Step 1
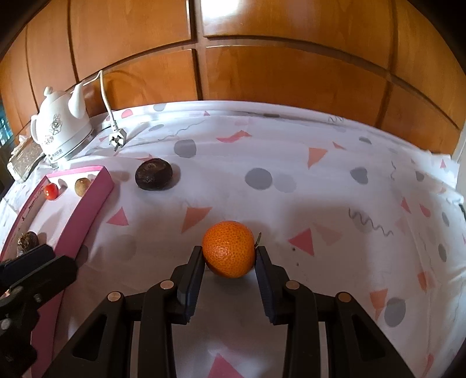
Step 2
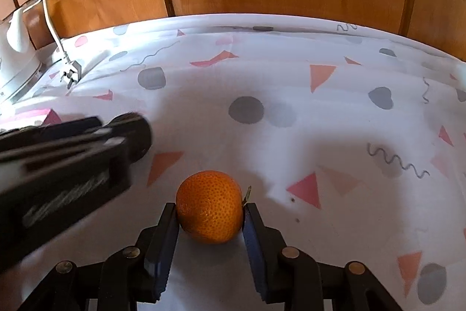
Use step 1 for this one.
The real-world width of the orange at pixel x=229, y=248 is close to 3.4 centimetres.
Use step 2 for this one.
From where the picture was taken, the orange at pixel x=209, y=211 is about 10.3 centimetres away.
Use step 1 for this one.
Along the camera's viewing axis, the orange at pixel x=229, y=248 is 10.3 centimetres out.
